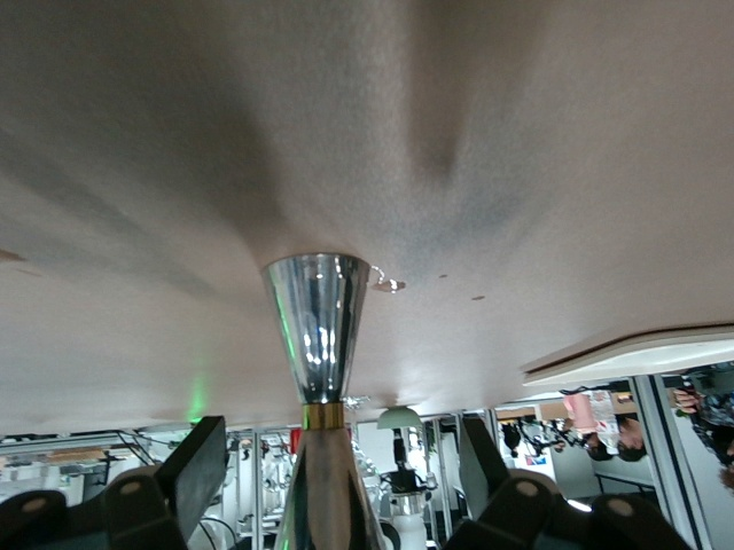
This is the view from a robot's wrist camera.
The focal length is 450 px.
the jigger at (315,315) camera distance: 15.1cm
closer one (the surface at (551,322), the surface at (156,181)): the surface at (156,181)
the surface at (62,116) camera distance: 7.9cm
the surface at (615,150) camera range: 10.5cm
